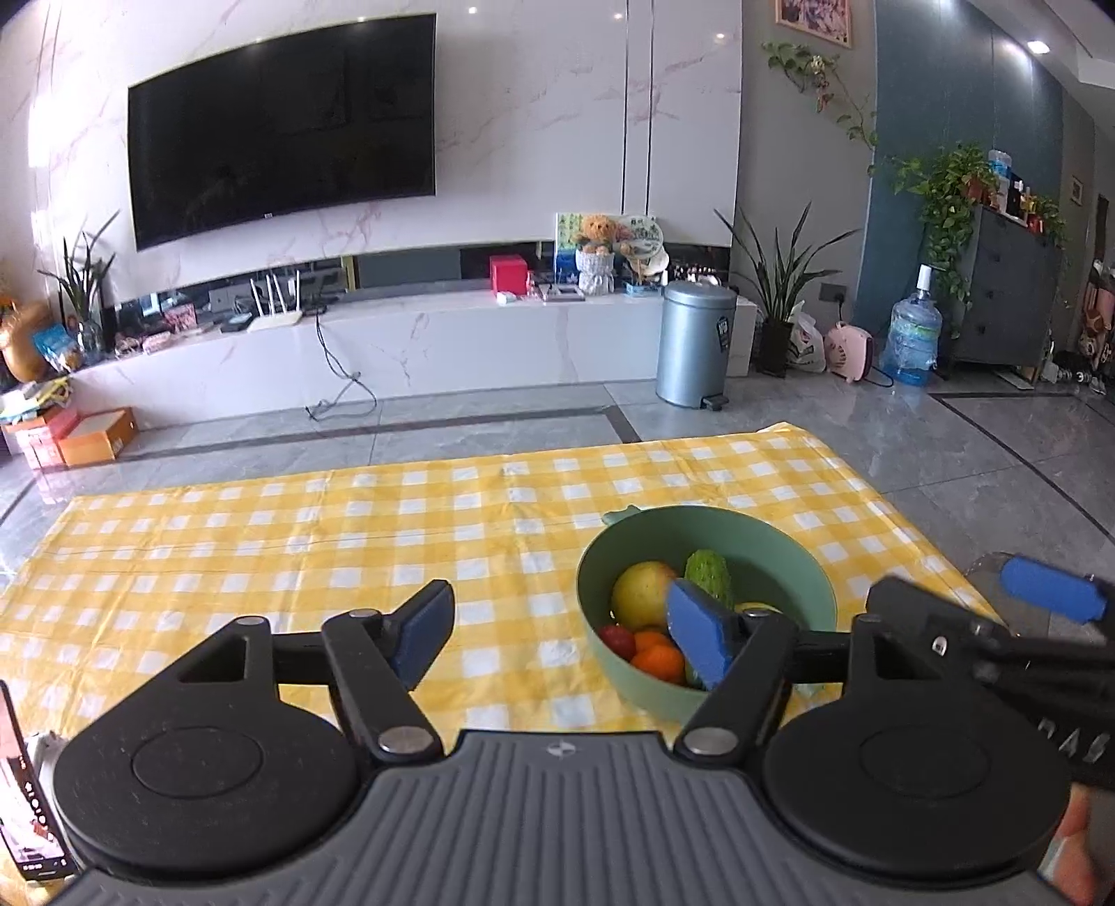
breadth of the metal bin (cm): 25.1
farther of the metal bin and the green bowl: metal bin
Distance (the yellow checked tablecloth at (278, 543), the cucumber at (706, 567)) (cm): 43.6
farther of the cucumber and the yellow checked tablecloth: yellow checked tablecloth
